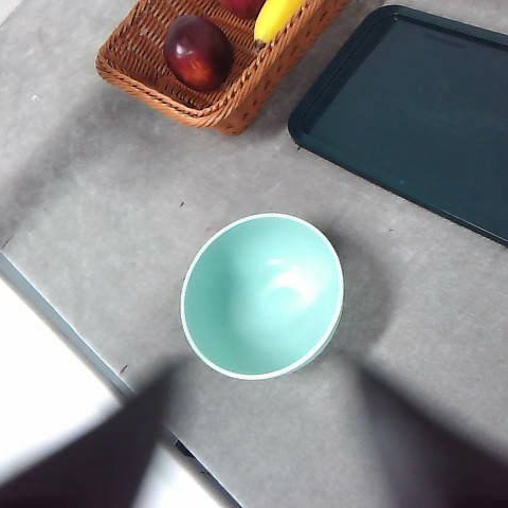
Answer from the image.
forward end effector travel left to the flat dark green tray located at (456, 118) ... 11.6 inches
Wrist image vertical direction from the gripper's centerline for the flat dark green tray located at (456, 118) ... up
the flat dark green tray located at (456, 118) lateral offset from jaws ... 6.1 inches to the right
